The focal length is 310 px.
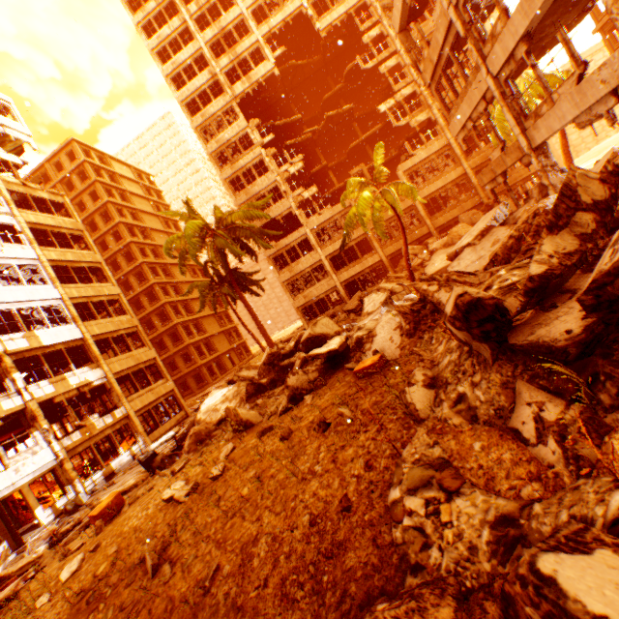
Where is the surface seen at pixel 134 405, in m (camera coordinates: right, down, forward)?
(-12.14, 6.69, 21.53)

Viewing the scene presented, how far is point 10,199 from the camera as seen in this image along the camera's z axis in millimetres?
20844

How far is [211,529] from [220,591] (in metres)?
1.09

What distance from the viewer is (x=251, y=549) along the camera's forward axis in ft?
12.4

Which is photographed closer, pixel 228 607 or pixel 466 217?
pixel 228 607

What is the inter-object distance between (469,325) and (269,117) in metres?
41.1

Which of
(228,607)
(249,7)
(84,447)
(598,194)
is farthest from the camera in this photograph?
(249,7)

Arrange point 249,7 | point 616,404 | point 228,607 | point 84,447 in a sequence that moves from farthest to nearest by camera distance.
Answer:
point 249,7, point 84,447, point 228,607, point 616,404

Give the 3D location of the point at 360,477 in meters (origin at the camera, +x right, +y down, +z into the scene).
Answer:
(0.61, 2.01, 3.71)

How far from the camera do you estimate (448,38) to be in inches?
509

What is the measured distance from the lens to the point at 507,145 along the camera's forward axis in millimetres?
26891

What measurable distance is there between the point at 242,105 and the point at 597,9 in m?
35.1

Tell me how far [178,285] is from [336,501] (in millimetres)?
45847

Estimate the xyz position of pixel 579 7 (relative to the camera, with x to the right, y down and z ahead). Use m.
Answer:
(8.60, -9.62, 9.85)

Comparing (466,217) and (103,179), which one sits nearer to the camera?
(466,217)

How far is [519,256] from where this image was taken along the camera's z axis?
4.27 m

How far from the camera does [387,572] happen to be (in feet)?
8.99

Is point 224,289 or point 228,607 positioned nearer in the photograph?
point 228,607

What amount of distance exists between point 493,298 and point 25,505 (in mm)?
27648

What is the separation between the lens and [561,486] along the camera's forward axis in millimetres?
2389

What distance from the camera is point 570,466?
7.82ft

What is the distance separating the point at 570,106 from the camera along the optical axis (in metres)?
9.20

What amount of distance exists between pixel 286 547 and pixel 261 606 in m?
0.54
